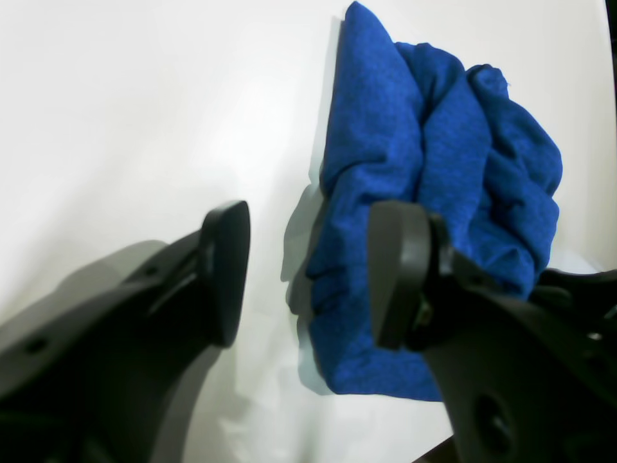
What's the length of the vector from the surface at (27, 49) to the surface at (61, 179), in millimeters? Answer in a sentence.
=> It's about 42 mm.
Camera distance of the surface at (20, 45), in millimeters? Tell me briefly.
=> 112 mm.
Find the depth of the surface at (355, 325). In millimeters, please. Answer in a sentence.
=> The depth is 162 mm.
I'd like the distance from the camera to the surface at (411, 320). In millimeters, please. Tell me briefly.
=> About 86 mm.
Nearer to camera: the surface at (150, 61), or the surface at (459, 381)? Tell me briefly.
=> The surface at (459, 381).
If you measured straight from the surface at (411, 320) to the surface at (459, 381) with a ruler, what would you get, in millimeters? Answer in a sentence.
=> The distance is about 17 mm.
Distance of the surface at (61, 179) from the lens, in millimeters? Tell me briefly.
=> Around 118 mm.
